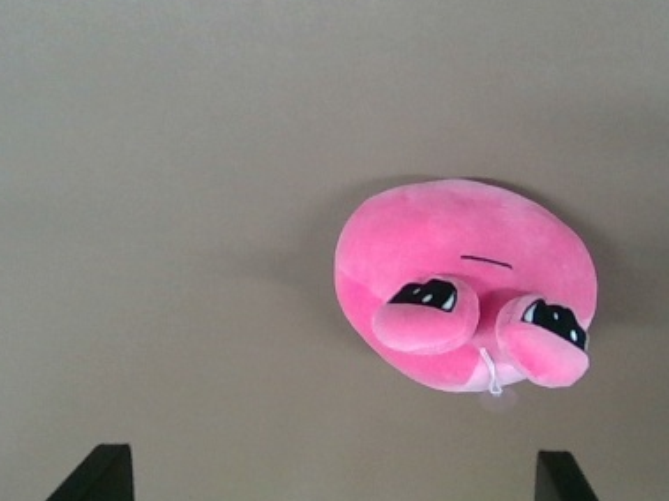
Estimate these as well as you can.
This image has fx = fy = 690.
[INFO] remaining stroke from the jaw tips to the pink toy: 26.3 cm
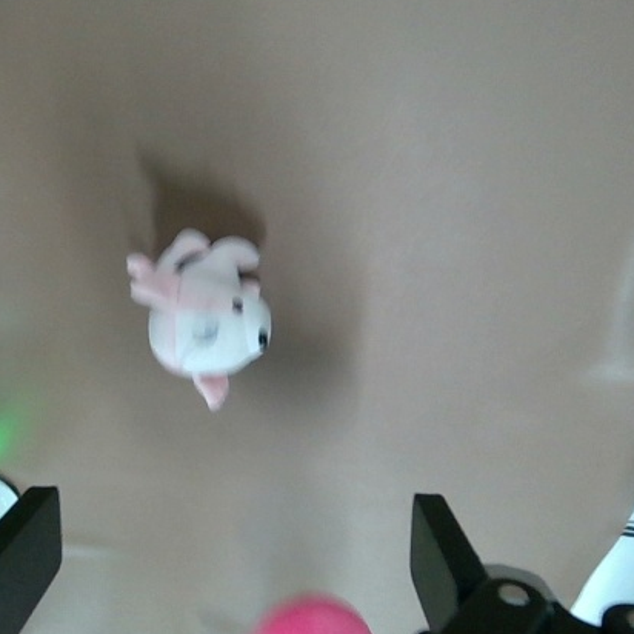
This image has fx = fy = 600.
[INFO] remaining stroke from the jaw tips to the toy located at (210,313): 42.2 cm
